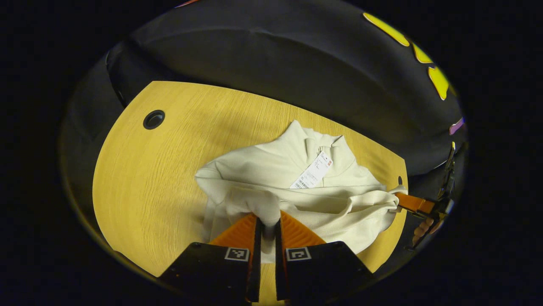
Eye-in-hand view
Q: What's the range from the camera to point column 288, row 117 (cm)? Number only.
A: 24.5
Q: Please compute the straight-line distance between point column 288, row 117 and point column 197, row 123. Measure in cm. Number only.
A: 16.3
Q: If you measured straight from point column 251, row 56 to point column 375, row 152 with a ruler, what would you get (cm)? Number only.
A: 39.8
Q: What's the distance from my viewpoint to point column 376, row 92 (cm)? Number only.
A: 16.5
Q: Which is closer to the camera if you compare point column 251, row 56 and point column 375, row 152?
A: point column 251, row 56
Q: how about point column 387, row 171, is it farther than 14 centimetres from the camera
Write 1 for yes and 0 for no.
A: 1
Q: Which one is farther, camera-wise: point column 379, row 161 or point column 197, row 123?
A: point column 379, row 161
